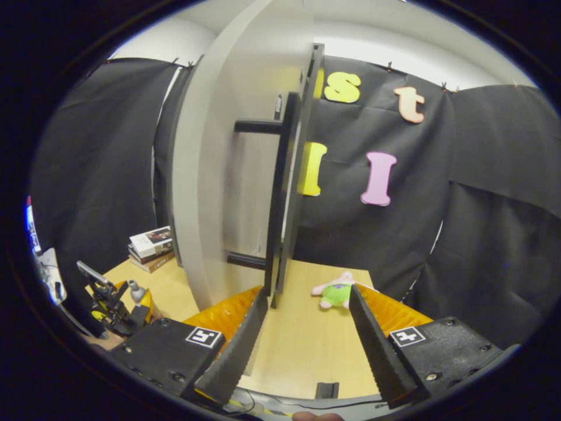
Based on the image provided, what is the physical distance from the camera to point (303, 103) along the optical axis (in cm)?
33.0

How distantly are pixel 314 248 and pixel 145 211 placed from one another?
1.08 metres

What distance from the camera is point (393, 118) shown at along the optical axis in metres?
0.67

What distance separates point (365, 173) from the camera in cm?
78.7

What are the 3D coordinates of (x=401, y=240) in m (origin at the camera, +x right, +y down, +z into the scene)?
(0.612, 0.174, 0.801)

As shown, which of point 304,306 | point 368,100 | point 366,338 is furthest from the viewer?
point 368,100

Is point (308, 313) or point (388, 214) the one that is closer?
point (308, 313)

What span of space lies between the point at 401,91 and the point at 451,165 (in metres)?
0.50

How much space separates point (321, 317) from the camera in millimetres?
506

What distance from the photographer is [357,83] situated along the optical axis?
670 mm

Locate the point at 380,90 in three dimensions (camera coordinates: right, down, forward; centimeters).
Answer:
(46.6, -69.4, 65.0)

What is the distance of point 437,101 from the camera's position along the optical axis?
1.778 ft

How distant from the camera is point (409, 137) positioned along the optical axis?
668 millimetres

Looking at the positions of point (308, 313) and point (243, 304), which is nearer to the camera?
point (243, 304)

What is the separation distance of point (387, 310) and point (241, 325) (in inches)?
3.47

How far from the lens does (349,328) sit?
44.0 centimetres

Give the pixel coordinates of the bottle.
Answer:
(135,289)

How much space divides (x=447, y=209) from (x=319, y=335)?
2.848 feet
